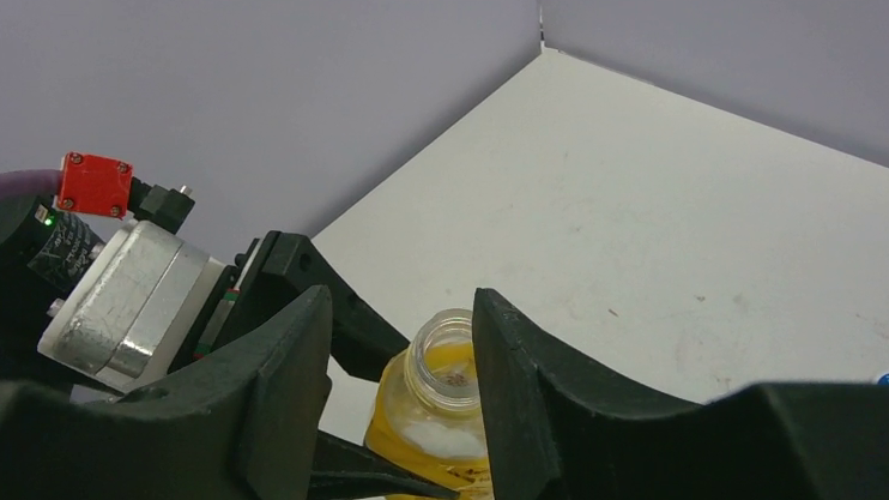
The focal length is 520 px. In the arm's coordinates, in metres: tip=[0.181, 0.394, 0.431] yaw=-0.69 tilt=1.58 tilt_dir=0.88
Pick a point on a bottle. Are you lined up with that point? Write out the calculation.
Bottle: pixel (427, 429)
Going straight down, the gripper lands at: (420, 333)
Error right in the picture ≈ -0.006 m
Error up in the picture ≈ -0.019 m
Picture right, in the arm's axes = (cos(yaw), sin(yaw)) = (cos(-0.69), sin(-0.69)) = (0.771, -0.637)
Picture up, in the arm's axes = (-sin(yaw), cos(yaw)) = (0.637, 0.771)
Move = error right × picture right + error up × picture up = -0.006 × (0.771, -0.637) + (-0.019) × (0.637, 0.771) = (-0.017, -0.011) m
New position = tip + move = (0.181, 0.394) + (-0.017, -0.011) = (0.164, 0.383) m
Length of the move = √((-0.017)² + (-0.011)²) = 0.02025 m
Lined up (within 0.02 m)? 0.02025 ≥ 0.02, so no
